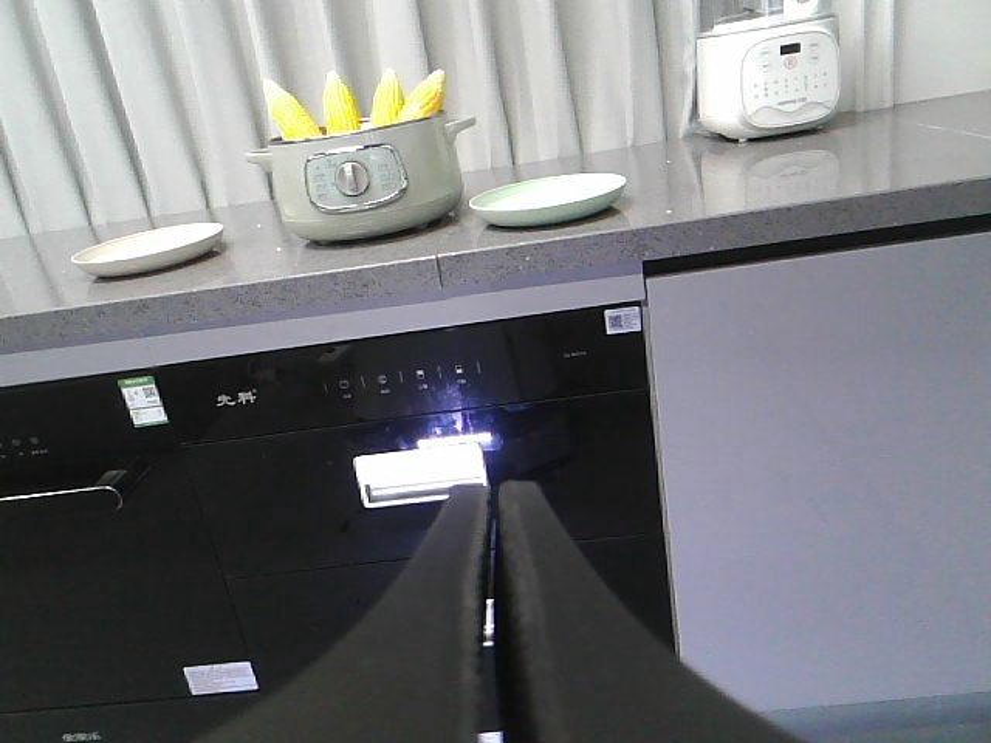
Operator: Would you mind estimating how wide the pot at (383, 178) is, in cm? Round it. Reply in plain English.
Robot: I'd say 12 cm.
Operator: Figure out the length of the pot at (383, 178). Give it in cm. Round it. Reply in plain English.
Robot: Somewhere around 24 cm.
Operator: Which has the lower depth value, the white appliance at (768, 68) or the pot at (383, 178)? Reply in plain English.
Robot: The pot is closer to the camera.
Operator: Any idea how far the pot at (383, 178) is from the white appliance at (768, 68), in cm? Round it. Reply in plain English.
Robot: That's roughly 64 cm.
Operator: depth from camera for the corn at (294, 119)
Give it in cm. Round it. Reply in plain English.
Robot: Somewhere near 102 cm.
